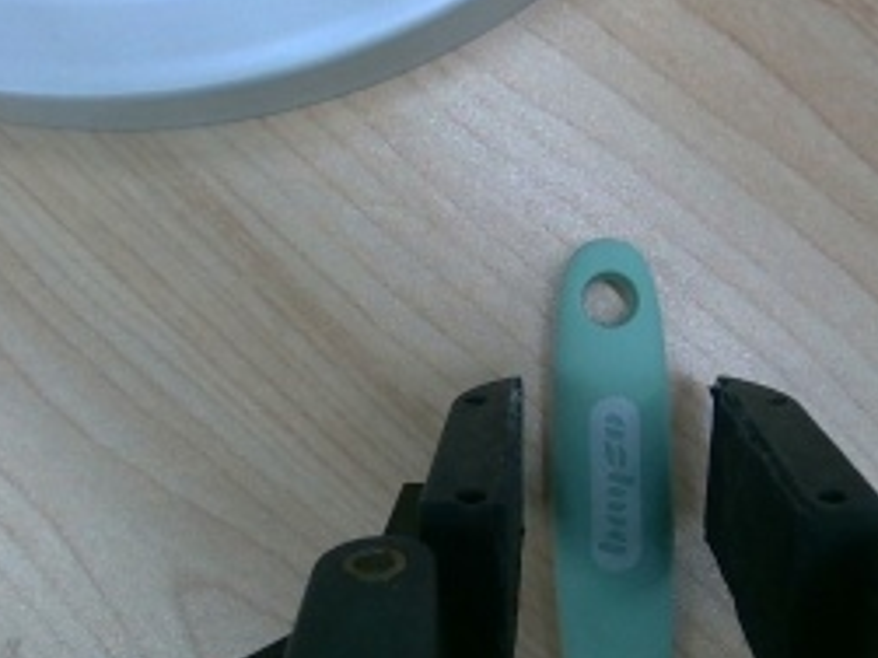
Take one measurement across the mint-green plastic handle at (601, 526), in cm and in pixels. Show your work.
Actual span: about 1.6 cm
Opposite edges: (557, 526), (669, 526)
Span in the image = 669 - 557 = 112 px
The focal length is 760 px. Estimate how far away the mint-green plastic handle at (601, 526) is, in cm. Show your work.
Depth = focal length * actual span / span in the image = 760 * 1.6 / 112 = 10.9 cm
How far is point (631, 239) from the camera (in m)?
0.11
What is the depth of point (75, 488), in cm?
11.1
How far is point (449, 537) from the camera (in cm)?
7.1
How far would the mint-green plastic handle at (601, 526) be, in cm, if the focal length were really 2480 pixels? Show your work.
Depth = focal length * actual span / span in the image = 2480 * 1.6 / 112 = 35.4 cm
